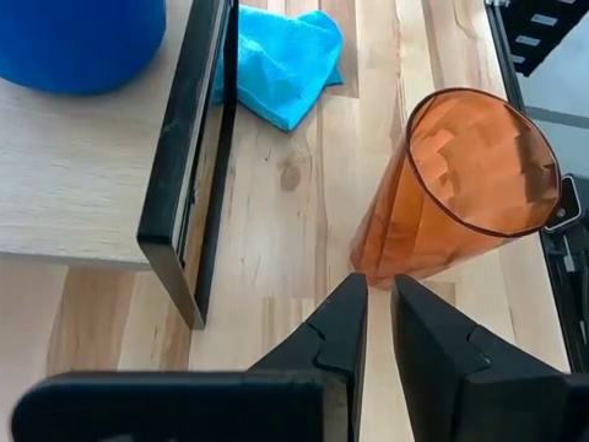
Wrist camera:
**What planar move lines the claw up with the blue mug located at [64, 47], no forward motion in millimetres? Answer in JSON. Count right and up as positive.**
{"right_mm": -116, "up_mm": 67}

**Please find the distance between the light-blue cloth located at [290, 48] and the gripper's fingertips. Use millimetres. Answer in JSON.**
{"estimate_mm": 353}

